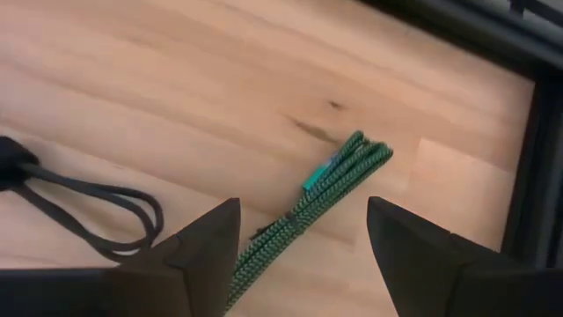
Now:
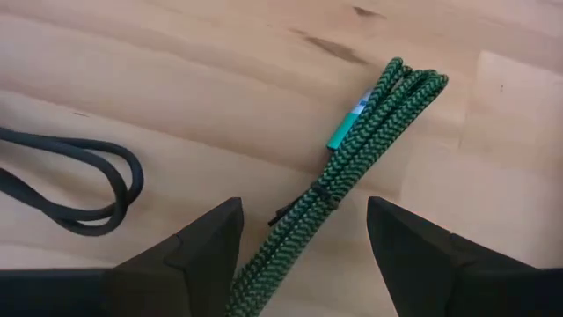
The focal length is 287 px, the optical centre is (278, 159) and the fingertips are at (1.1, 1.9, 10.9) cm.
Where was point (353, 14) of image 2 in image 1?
[329, 107]
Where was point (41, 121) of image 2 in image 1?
[89, 172]
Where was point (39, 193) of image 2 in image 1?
[84, 227]
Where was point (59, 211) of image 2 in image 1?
[99, 242]
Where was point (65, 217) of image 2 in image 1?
[103, 247]
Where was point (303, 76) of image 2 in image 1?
[289, 148]
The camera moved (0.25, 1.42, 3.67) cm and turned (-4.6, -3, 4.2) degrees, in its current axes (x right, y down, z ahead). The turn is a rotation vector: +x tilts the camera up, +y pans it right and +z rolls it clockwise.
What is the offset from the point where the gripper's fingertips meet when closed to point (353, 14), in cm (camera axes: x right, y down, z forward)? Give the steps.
In image 1: (329, 107)
Lens distortion: small
With the camera's turn undone = (329, 107) rotated by (4.6, 3, -4.2) degrees = (341, 78)
Shift in y = 78 - 14 = 64 px
Pixels from centre = 78 - 159 = -81 px
Depth = (focal length * move down - pixels from centre * move ahead) / shift = (287 * 1.42 - (-81) * 3.67) / 64 = (407.54 - (-297.27)) / 64 = 704.81 / 64 = 11.0 cm
Right of the camera = (x - centre x) * depth / focal length = (353 - 278) * 11.0 / 287 = 2.9 cm
Down from the camera = (y - centre y) * depth / focal length = (14 - 159) * 11.0 / 287 = -5.6 cm
From the fingertips = (right, down, depth) - fingertips = (2.9, -5.6, 11.0) - (1.1, 1.9, 10.9) = (1.8, -7.5, 0.1) cm
Would the fingertips close on that exact spot? no
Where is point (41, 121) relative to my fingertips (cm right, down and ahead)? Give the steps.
In image 1: (89, 172)
Lens distortion: small
With the camera's turn undone = (89, 172) rotated by (4.6, 3, -4.2) degrees = (111, 162)
Shift in x = 111 - 41 = 70 px
Pixels from centre = 111 - 278 = -167 px
Depth = (focal length * move right - pixels from centre * move ahead) / shift = (287 * 0.25 - (-167) * 3.67) / 70 = (71.75 - (-612.89)) / 70 = 684.64 / 70 = 9.8 cm
Right of the camera = (x - centre x) * depth / focal length = (41 - 278) * 9.8 / 287 = -8.1 cm
Down from the camera = (y - centre y) * depth / focal length = (121 - 159) * 9.8 / 287 = -1.3 cm
From the fingertips = (right, down, depth) - fingertips = (-8.1, -1.3, 9.8) - (1.1, 1.9, 10.9) = (-9.2, -3.2, -1.1) cm
Would the fingertips close on that exact spot? no
